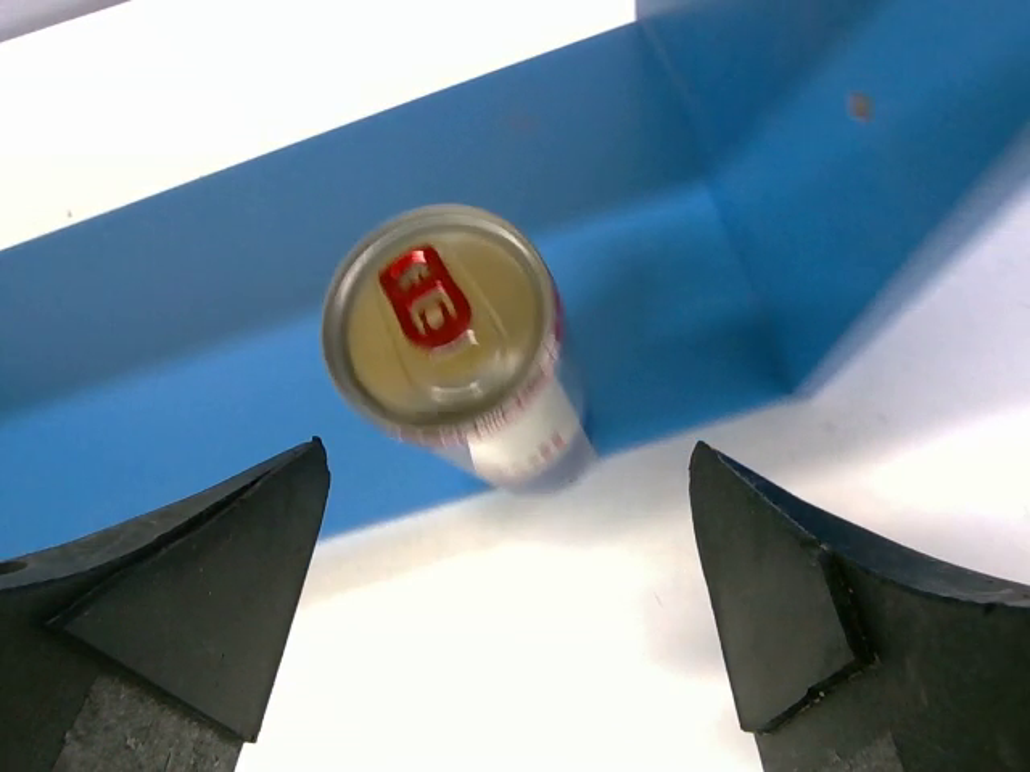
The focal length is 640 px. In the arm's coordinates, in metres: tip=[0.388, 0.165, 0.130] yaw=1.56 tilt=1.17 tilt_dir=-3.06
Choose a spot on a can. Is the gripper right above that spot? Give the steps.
Can: pixel (444, 344)
Spot straight below the gripper: (505, 461)
Gap right in the picture: about -0.006 m
Gap up in the picture: about 0.020 m
Picture right, in the arm's axes = (cos(yaw), sin(yaw)) = (cos(1.56), sin(1.56)) = (0.011, 1.000)
Picture up, in the arm's axes = (-sin(yaw), cos(yaw)) = (-1.000, 0.011)
Move = gap right * picture right + gap up * picture up = -0.006 * (0.011, 1.000) + 0.020 * (-1.000, 0.011) = (-0.020, -0.006) m
Target = tip + move = (0.388, 0.165) + (-0.020, -0.006) = (0.368, 0.159) m
Length of the move = sqrt((-0.020)^2 + (-0.006)^2) = 0.021 m
Lined up (within 0.02 m)? 0.021 >= 0.02, so no
